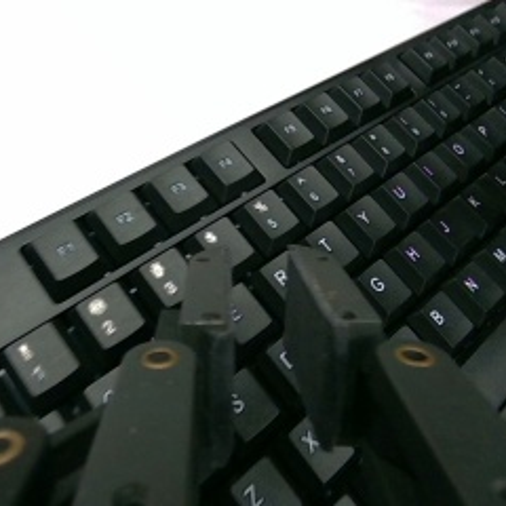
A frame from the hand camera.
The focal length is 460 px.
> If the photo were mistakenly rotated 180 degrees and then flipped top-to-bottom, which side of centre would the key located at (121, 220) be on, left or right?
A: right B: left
A: right
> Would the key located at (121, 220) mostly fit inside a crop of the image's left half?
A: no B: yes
B: yes
